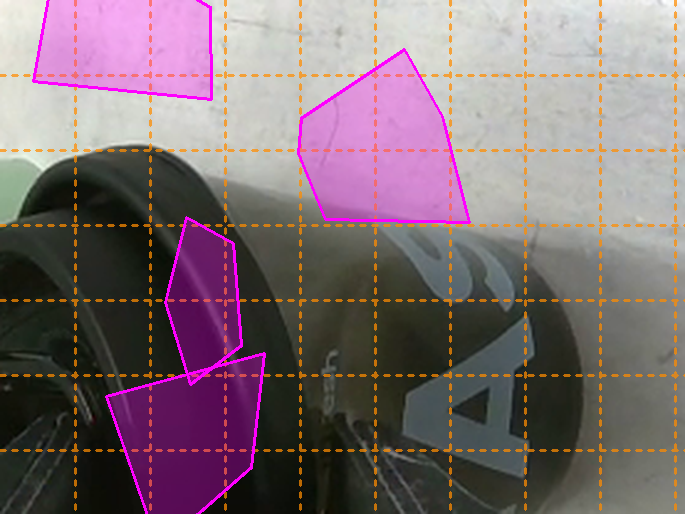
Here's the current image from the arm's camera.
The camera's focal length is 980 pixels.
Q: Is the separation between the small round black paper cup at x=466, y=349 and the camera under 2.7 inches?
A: Nope.
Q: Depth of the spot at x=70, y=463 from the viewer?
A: 4.8 inches.
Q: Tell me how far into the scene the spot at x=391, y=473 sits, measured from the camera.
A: 4.8 inches.
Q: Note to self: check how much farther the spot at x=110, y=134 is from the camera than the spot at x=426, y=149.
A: 4.1 inches.
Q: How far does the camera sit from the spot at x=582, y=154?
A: 7.9 inches.
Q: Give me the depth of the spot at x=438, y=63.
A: 8.9 inches.
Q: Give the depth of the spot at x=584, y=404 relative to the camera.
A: 7.9 inches.
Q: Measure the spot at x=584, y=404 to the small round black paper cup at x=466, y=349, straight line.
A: 1.6 inches.
